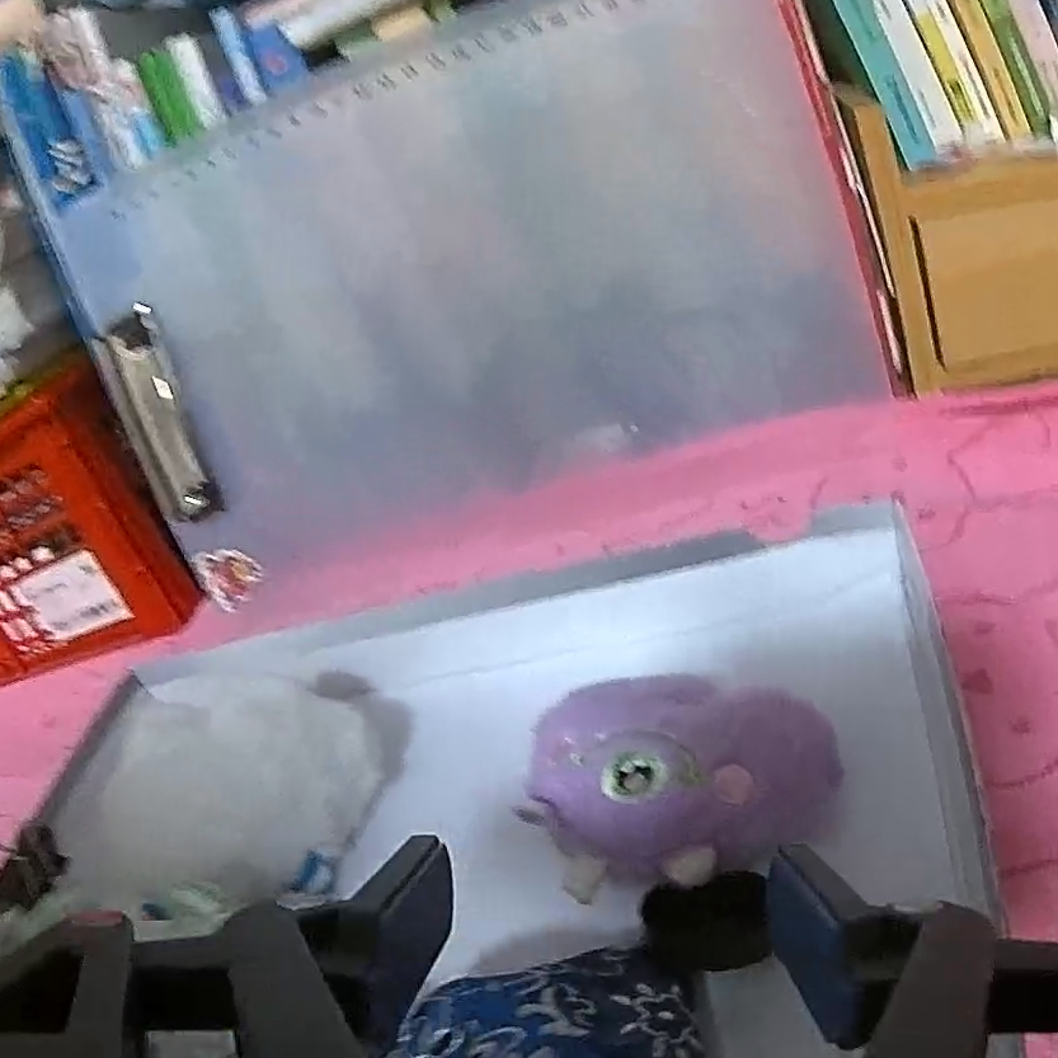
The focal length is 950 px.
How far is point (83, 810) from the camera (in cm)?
30.5
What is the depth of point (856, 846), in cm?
22.2
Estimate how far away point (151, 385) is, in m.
0.371
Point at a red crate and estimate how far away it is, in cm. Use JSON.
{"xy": [19, 554], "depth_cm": 43.2}
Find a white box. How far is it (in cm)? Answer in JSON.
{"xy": [831, 617], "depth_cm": 28.4}
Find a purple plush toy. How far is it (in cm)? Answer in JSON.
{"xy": [654, 777], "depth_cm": 21.6}
